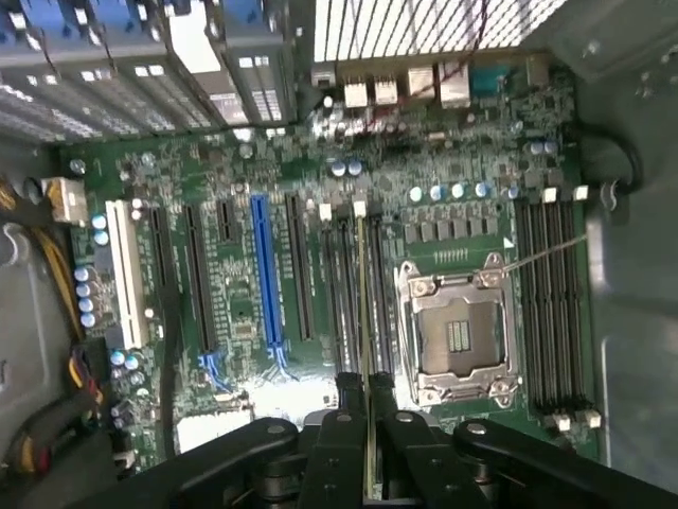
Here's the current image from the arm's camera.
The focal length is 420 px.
Which side should I shove the processor socket from, left or right, so it slides out of the frame across the more distant side edge?
right
Relative to the processor socket, is steering to the right a move away from or toward it?
toward
